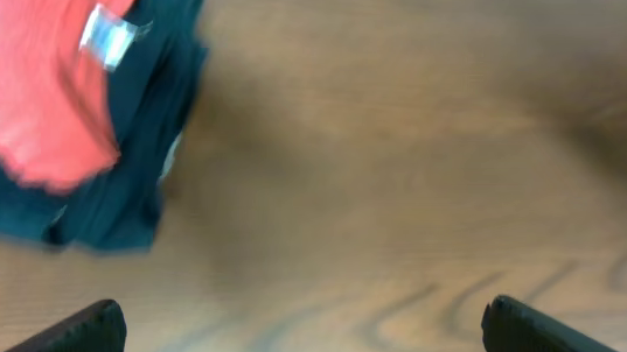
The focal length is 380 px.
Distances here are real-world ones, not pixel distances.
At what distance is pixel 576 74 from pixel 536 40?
0.078 meters

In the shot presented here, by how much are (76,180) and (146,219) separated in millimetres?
63

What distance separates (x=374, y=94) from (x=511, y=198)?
220 mm

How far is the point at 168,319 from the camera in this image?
356 millimetres

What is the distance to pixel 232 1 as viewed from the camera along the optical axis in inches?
19.30

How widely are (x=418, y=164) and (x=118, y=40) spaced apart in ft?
1.139

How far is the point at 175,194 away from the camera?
397 millimetres

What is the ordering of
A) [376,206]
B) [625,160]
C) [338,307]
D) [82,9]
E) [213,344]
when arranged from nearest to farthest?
[82,9] < [213,344] < [338,307] < [376,206] < [625,160]

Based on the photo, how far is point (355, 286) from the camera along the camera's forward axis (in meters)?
0.406

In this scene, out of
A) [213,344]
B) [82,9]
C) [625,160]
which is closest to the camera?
[82,9]

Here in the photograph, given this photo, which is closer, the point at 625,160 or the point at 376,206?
the point at 376,206

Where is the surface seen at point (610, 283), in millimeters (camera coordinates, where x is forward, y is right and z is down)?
(476, 371, 135)

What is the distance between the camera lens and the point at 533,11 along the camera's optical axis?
60.7 cm

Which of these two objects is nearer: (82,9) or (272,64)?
(82,9)

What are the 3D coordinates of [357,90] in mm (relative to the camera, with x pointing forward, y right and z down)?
(488, 56, -109)

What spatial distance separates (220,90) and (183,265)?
0.671 ft

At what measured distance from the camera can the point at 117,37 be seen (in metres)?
0.313

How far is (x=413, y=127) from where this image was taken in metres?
0.488

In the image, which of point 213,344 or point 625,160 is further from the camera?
point 625,160

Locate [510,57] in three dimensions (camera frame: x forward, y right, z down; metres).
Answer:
(0.564, 0.290, -0.174)

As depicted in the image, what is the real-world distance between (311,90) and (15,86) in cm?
30.0

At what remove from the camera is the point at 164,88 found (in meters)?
0.332

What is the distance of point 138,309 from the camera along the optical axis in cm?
35.3
